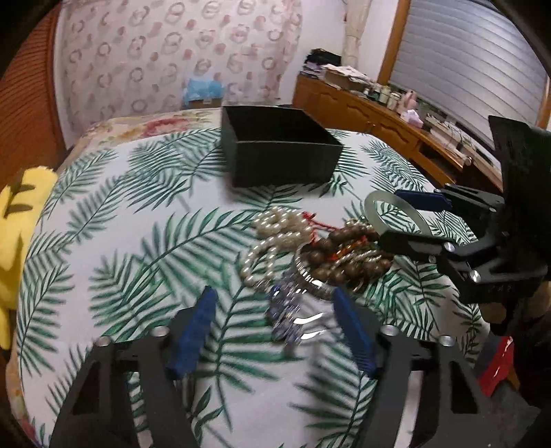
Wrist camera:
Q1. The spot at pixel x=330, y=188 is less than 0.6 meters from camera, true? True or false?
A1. true

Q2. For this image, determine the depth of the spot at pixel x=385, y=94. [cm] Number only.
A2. 135.0

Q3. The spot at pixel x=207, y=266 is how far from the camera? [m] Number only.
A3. 0.161

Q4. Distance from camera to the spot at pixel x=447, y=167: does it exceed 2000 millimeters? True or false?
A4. false

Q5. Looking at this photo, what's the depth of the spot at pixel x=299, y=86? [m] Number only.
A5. 1.863

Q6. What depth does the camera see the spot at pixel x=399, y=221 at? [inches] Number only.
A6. 9.7

